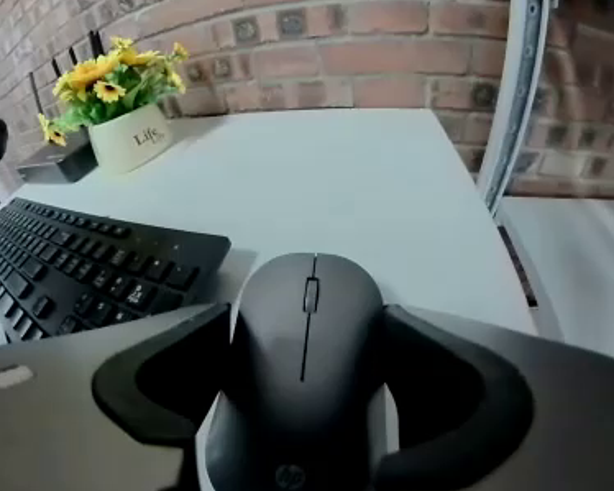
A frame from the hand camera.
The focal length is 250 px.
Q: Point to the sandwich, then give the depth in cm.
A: I can't spot any sandwich.
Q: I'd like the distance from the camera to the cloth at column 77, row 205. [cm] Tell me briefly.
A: The camera can't see the cloth from here.
